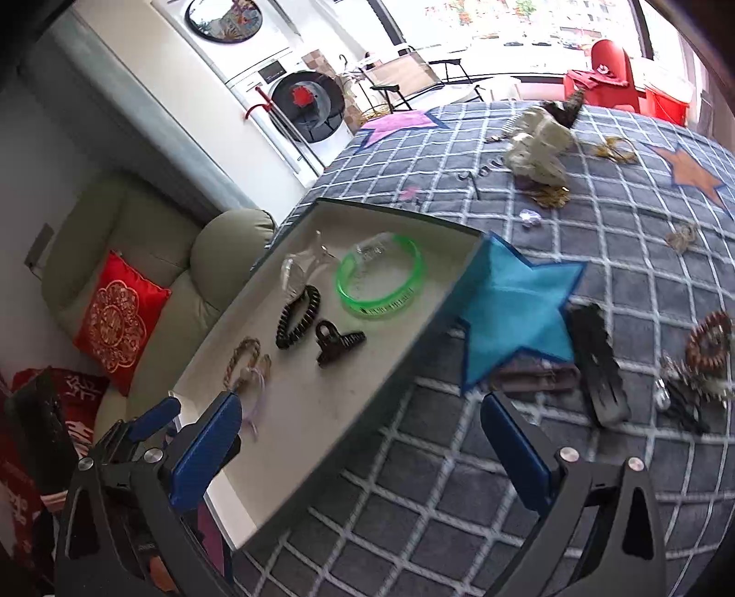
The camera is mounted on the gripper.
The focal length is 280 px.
distance from pixel (132, 212) to pixel (151, 291) (cm): 37.2
camera range to pixel (436, 101) (cm): 117.0
pixel (436, 101) ↔ pixel (294, 526) distance (cm): 161.0
pixel (165, 221) → pixel (351, 73) length (cm): 139.1
camera range to pixel (528, 383) (cm): 14.7
pixel (294, 526) distance from viewpoint (cm): 15.3
estimated depth of pixel (351, 73) (cm): 136.2
pixel (165, 221) depth (from camera) (cm): 86.6
